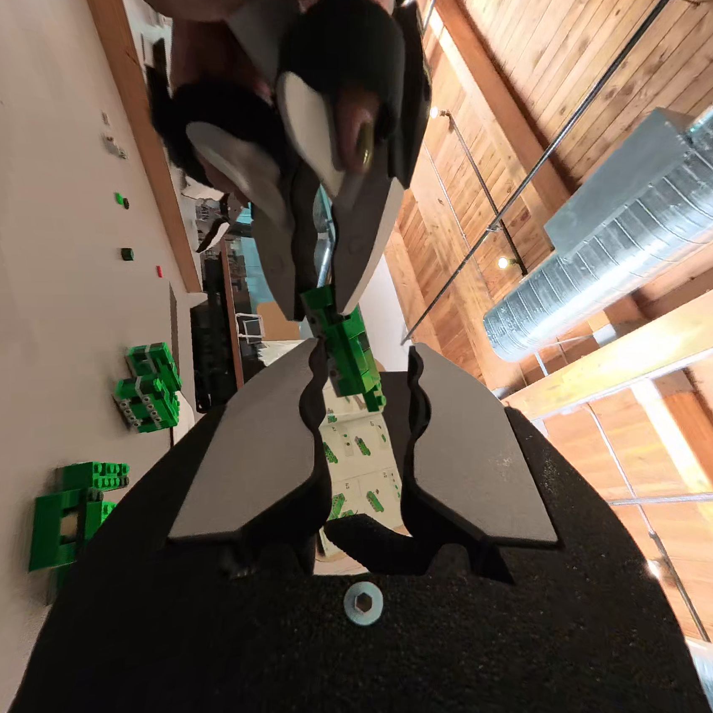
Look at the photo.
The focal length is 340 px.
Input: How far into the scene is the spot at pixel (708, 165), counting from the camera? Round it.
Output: About 1.34 m.
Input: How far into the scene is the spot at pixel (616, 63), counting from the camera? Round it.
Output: About 1.90 m.
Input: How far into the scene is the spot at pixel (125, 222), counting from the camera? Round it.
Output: About 0.37 m.
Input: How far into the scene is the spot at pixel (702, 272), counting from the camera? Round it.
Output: About 2.02 m.
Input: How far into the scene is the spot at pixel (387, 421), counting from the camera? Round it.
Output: About 0.64 m.
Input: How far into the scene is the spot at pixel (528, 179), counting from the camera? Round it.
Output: About 2.51 m.
